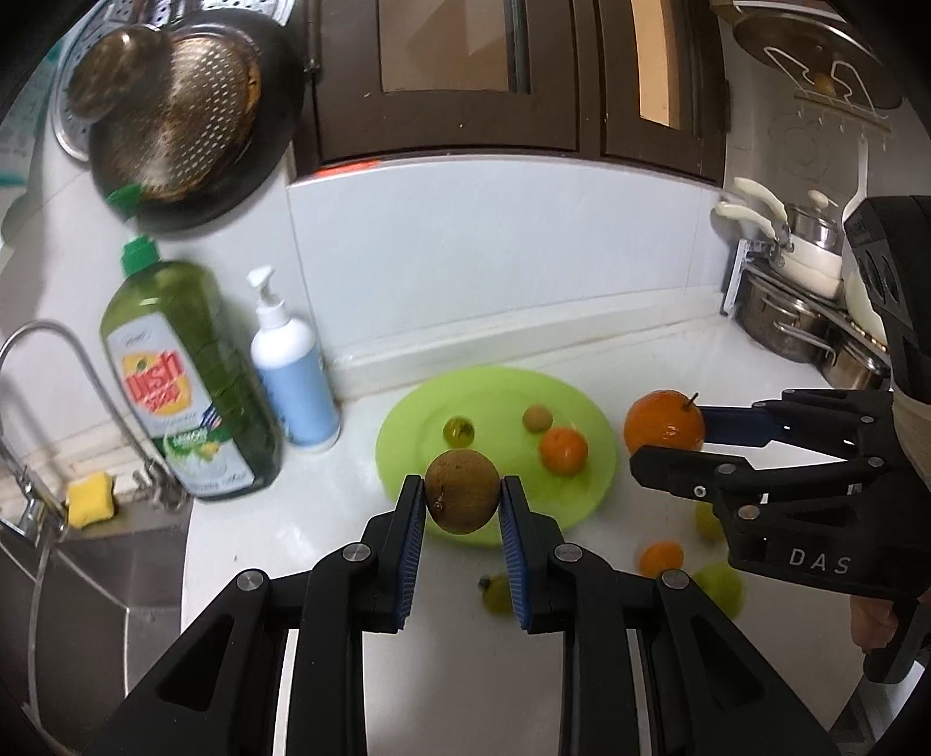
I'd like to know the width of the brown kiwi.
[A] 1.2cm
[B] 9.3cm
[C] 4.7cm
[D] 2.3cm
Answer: D
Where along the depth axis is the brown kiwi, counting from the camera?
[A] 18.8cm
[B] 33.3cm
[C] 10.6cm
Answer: C
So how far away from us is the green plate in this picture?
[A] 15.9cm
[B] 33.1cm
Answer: B
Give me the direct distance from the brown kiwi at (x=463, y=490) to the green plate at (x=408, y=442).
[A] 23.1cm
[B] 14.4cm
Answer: A
